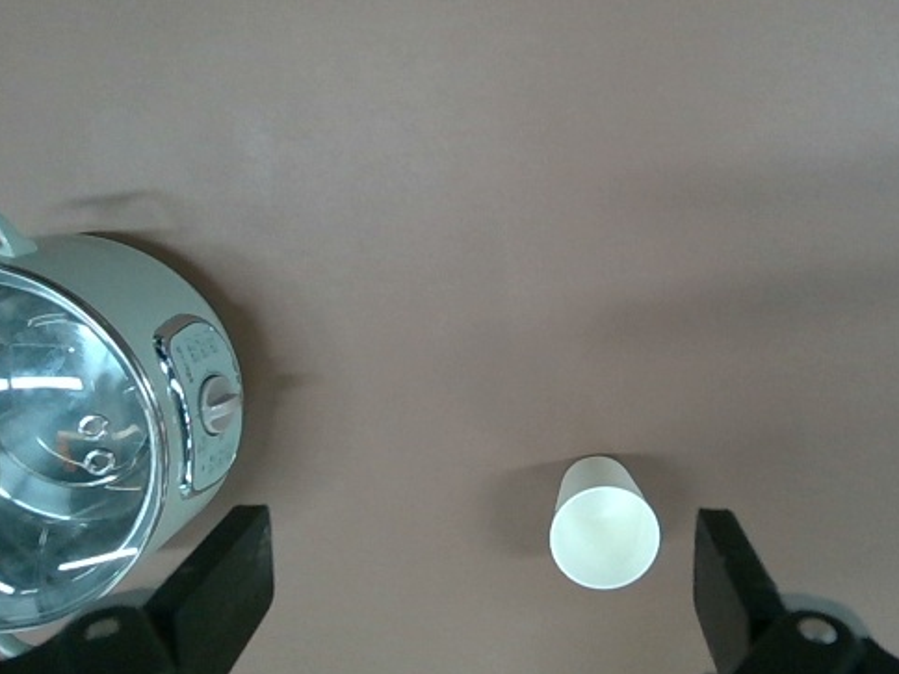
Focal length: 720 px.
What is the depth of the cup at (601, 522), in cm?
50.7
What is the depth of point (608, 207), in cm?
55.2
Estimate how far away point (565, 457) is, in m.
0.583
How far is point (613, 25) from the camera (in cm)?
53.2
